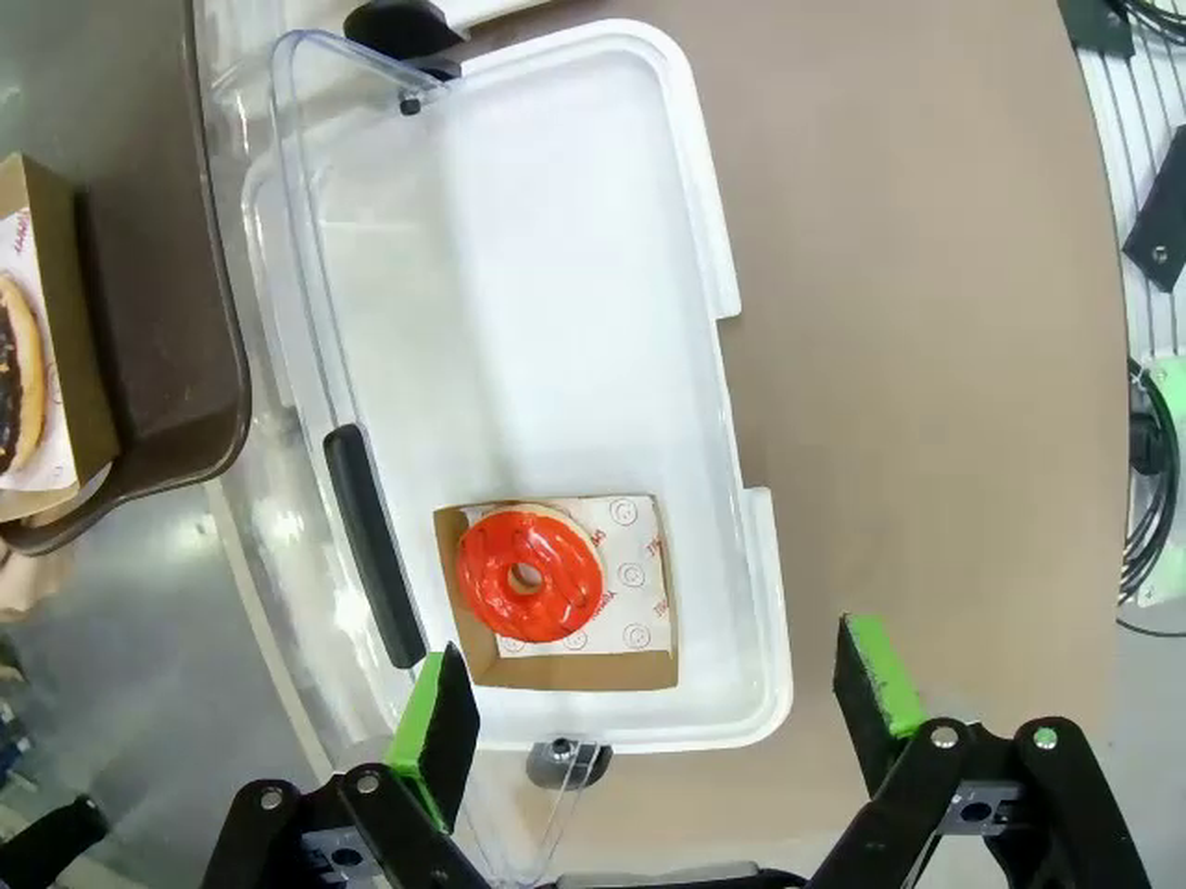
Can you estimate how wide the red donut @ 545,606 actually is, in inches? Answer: 3.6 in
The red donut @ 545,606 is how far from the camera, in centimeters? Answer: 40.8 cm
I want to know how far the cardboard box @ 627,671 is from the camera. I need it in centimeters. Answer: 42.3 cm
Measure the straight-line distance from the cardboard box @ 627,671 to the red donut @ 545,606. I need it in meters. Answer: 0.072 m
